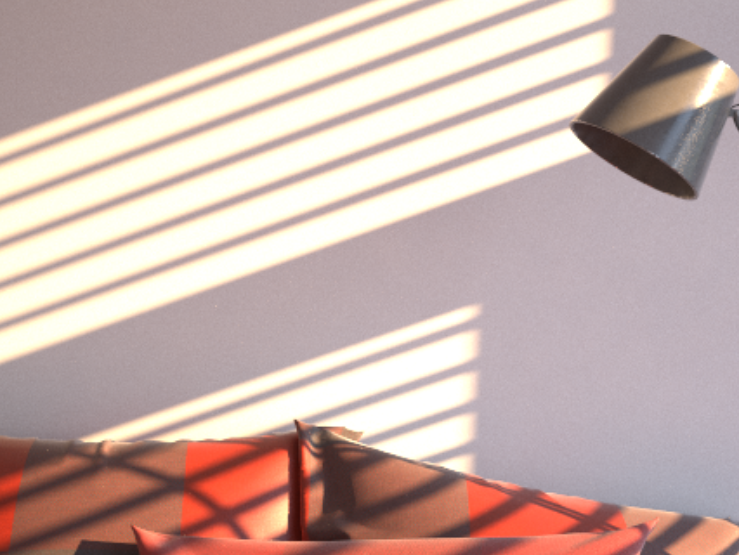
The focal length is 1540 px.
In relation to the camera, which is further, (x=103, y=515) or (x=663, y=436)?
(x=663, y=436)

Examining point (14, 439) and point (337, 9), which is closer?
point (14, 439)

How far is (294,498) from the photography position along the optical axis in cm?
239

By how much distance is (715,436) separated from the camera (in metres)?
2.60

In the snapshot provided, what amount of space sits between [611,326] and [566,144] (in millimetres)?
312

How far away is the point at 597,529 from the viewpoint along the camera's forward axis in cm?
234

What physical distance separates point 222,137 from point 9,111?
1.21 ft

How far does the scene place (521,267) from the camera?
260cm

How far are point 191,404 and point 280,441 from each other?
26cm

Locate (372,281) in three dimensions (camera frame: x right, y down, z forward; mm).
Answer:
(4, 8, 2615)

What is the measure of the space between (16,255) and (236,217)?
389 millimetres

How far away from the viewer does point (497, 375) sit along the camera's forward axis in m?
2.61

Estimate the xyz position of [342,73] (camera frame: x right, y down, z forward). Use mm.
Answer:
(-46, -337, 2605)

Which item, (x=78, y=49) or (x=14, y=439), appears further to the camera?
(x=78, y=49)

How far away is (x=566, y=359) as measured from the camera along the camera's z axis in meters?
2.60

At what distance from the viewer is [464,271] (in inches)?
103

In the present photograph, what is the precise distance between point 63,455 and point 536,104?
3.17 feet

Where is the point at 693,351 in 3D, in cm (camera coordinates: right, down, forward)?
(54, 12, 259)

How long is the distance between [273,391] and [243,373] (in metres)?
0.06

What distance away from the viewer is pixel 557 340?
8.54ft

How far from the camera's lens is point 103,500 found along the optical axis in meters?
2.31
